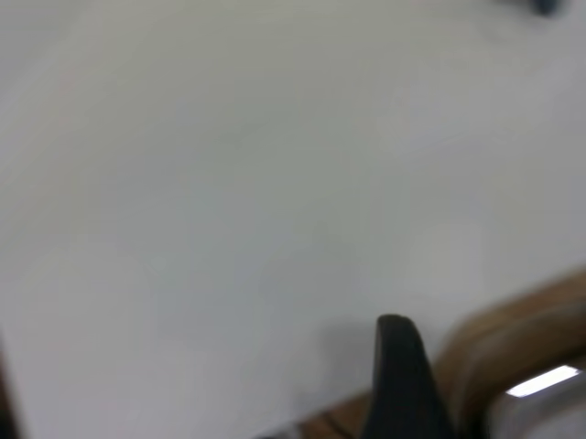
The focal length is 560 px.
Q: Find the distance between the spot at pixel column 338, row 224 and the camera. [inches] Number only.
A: 20.3
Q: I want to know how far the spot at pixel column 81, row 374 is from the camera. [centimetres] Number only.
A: 53.6
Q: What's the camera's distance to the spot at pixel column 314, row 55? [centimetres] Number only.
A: 54.0
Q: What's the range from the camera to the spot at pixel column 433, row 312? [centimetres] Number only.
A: 49.4
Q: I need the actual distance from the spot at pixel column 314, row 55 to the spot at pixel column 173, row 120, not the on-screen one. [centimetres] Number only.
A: 15.2
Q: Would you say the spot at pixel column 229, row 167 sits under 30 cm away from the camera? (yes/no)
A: No.
